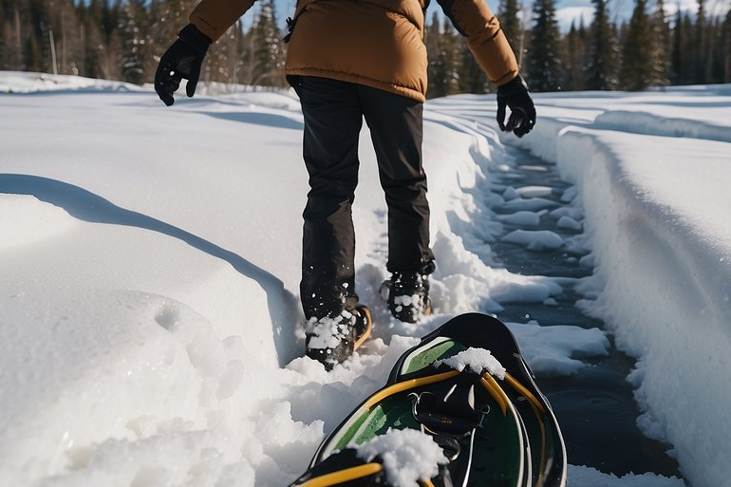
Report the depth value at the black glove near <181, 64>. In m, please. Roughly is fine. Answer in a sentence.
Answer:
The distance from the camera to the black glove near <181, 64> is 2.0 m.
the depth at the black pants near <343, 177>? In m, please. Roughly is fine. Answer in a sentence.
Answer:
The black pants near <343, 177> sits 1.9 m from the camera.
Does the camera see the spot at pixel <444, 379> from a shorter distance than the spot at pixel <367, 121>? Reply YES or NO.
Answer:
YES
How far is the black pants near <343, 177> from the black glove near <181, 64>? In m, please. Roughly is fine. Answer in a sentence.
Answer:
The 3D distance between the black pants near <343, 177> and the black glove near <181, 64> comes to 0.7 m.
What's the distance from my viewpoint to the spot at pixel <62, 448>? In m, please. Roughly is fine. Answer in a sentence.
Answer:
The distance from the camera to the spot at pixel <62, 448> is 1.1 m.
